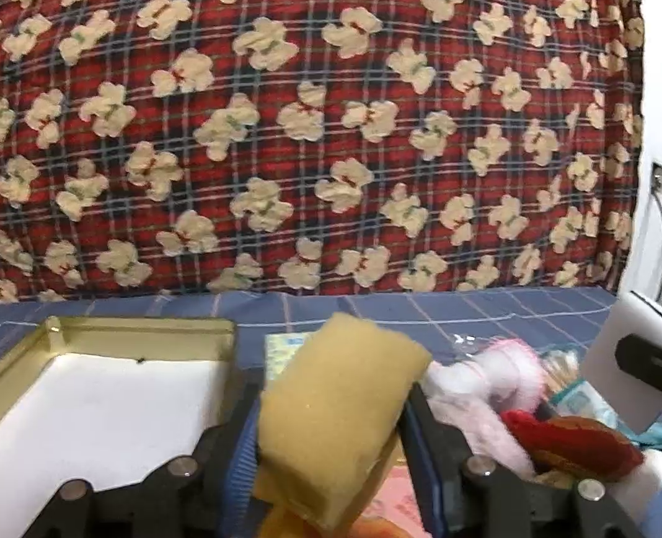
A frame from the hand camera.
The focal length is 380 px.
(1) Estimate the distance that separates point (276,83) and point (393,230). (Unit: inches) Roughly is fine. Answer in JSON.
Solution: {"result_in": 10}
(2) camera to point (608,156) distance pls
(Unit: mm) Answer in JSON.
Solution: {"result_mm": 571}
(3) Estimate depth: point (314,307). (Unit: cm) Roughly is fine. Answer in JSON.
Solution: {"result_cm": 48}
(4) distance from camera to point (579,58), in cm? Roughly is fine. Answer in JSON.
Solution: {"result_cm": 49}
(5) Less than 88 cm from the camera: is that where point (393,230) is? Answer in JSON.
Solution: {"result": true}
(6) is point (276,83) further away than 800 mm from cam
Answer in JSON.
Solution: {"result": false}
